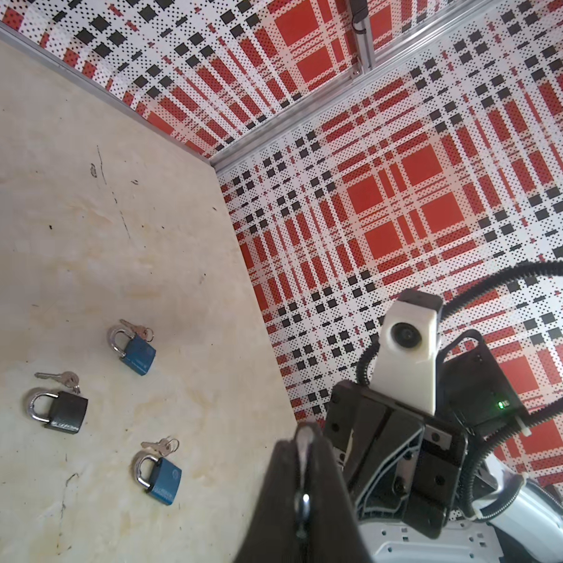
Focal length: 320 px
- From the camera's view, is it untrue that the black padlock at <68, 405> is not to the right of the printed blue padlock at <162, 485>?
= no
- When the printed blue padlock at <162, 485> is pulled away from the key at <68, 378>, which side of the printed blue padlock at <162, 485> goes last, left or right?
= left
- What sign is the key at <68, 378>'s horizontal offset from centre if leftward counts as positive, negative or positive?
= positive
